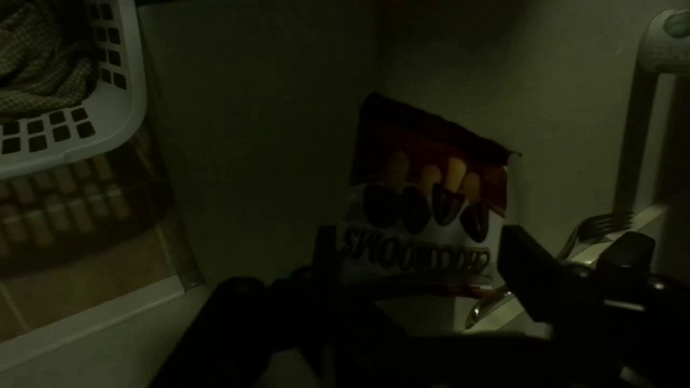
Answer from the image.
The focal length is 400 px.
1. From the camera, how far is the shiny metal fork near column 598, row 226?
34.5cm.
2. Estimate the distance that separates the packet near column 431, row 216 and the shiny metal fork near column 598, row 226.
25.0cm
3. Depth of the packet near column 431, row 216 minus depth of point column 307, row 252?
My estimate is -11.8cm.
